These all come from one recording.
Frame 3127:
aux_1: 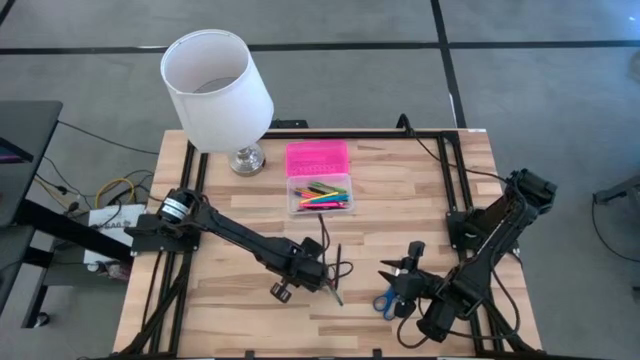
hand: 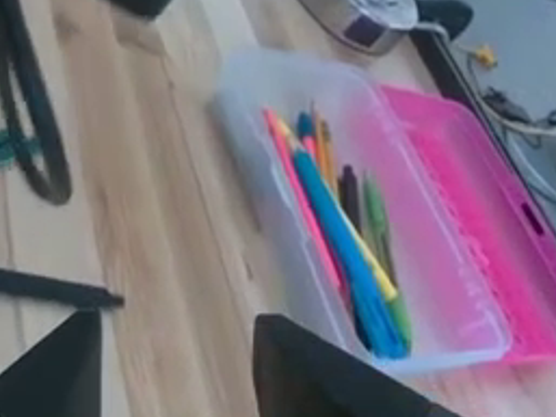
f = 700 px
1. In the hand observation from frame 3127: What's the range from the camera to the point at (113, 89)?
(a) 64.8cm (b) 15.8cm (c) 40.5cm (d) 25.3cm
c
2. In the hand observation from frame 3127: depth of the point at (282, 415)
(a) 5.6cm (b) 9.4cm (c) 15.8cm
b
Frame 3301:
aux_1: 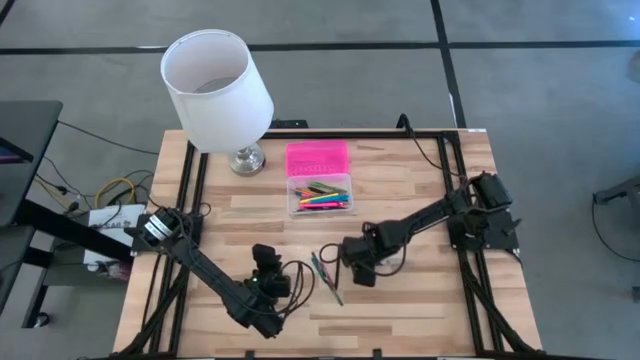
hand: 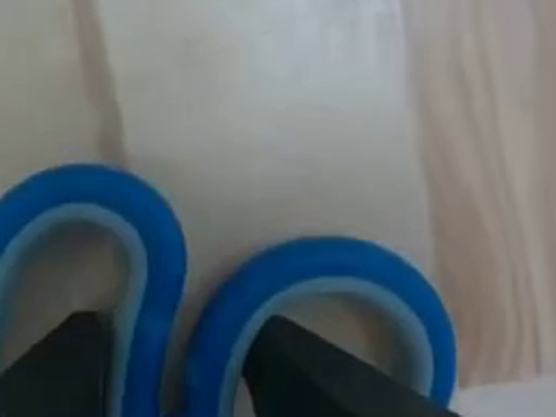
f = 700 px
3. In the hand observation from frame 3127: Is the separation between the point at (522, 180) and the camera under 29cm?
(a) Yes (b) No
b
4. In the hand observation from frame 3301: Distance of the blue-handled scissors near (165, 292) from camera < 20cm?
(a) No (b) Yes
b
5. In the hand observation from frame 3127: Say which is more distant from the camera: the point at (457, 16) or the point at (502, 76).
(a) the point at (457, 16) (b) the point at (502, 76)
b
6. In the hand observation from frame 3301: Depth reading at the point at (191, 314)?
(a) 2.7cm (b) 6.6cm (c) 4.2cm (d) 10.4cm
d
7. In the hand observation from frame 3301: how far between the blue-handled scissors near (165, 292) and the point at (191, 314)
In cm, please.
0.8cm
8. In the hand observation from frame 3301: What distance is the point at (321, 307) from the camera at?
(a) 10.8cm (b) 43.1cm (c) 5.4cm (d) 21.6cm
a
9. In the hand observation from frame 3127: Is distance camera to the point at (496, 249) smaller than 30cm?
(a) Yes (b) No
b
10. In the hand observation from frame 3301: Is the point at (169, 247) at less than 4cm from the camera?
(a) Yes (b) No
b
